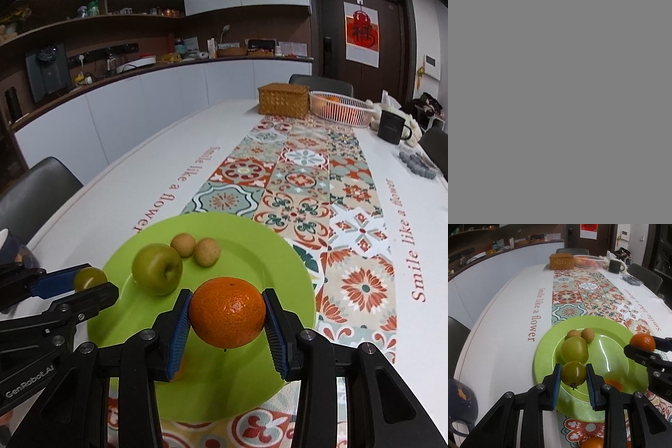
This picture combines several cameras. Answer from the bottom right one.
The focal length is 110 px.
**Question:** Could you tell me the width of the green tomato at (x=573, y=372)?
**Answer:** around 2.7 cm

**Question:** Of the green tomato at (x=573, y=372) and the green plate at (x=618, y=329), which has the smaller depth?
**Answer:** the green tomato

